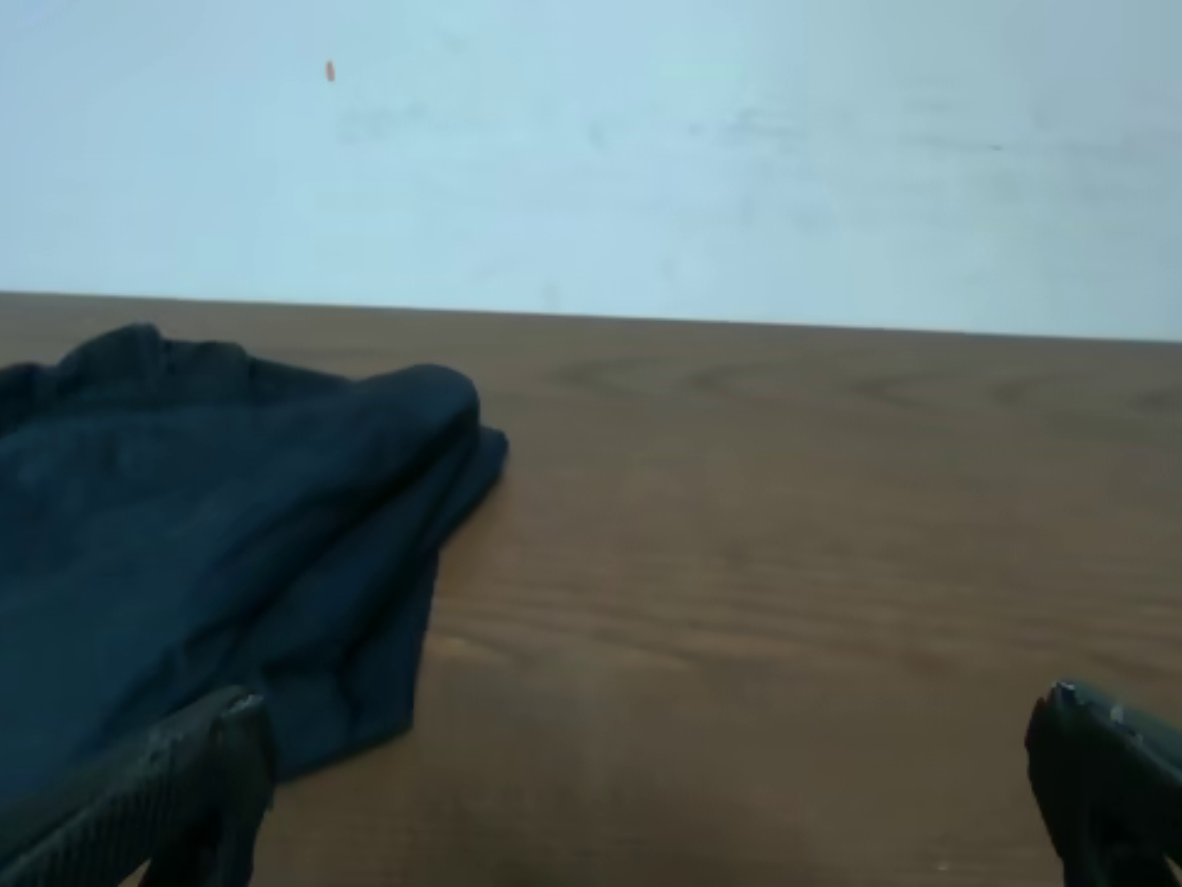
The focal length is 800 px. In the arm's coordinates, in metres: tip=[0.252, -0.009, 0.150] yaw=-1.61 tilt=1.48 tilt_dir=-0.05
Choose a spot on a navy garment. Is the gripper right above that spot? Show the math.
Navy garment: at (166, 508)
Going straight down, the gripper lands: below the image
Offset right in the image ~ -0.183 m
Offset up in the image ~ 0.189 m
Image right, in the arm's axes = (cos(yaw), sin(yaw)) = (cos(-1.61), sin(-1.61)) = (-0.039, -0.999)
Image up, in the arm's axes = (-sin(yaw), cos(yaw)) = (0.999, -0.039)
Move = offset right * image right + offset up * image up = -0.183 * (-0.039, -0.999) + 0.189 * (0.999, -0.039) = (0.196, 0.175) m
Target = tip + move = (0.252, -0.009) + (0.196, 0.175) = (0.448, 0.166) m
Length of the move = sqrt(0.196**2 + 0.175**2) = 0.263 m
Lined up (within 0.02 m)? 0.263 >= 0.02, so no
